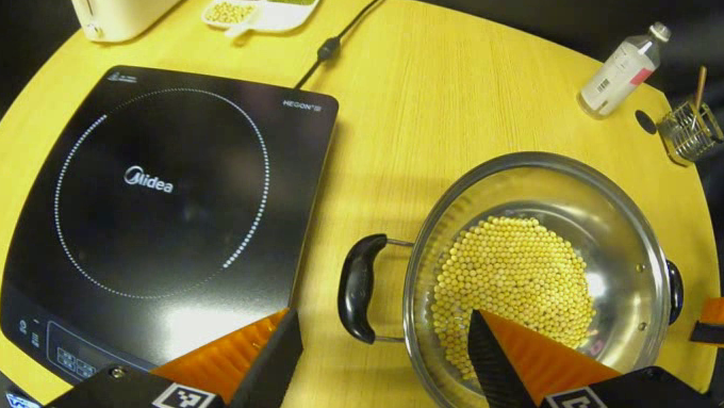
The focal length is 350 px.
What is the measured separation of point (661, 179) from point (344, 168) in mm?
488

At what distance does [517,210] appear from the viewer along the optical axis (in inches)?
11.17

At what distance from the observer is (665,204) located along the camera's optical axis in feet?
1.18

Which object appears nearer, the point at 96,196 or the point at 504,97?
the point at 96,196

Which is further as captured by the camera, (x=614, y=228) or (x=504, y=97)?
(x=504, y=97)

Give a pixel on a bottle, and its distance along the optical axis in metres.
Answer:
[622, 72], 0.319 metres

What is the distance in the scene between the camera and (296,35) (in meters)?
0.38

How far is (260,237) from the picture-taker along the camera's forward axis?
22.9cm

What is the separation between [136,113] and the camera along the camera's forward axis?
0.816 ft

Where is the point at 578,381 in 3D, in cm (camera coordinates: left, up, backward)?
(-6.5, -6.6, -7.6)

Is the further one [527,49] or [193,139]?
[527,49]

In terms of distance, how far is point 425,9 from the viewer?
17.94 inches

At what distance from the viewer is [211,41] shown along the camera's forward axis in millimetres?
367

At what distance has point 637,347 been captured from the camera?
0.692ft

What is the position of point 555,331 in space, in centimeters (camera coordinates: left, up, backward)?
(-17.1, -13.7, -25.3)

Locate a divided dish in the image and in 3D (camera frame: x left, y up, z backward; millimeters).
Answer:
(265, 4), at (143, 311, -387)

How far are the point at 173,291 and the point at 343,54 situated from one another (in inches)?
13.71

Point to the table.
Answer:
(439, 95)

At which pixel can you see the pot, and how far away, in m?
[541, 287], 0.269 m

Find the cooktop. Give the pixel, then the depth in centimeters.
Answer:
[163,212], 22.1 centimeters

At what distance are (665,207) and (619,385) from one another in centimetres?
48.1

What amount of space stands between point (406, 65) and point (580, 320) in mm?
387
